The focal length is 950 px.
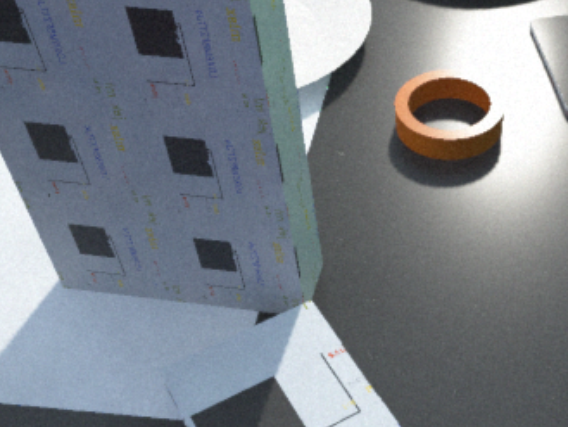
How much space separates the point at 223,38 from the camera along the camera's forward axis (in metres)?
0.559

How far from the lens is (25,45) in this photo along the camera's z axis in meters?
0.606

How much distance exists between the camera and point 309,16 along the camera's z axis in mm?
1005

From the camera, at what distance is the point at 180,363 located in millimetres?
687

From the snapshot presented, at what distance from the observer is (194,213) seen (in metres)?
0.674

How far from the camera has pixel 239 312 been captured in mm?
739

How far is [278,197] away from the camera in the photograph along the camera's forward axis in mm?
640

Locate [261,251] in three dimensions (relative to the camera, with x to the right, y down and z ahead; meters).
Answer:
(-0.015, 0.027, 0.684)

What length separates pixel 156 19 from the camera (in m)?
0.563

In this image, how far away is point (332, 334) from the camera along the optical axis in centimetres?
68.7
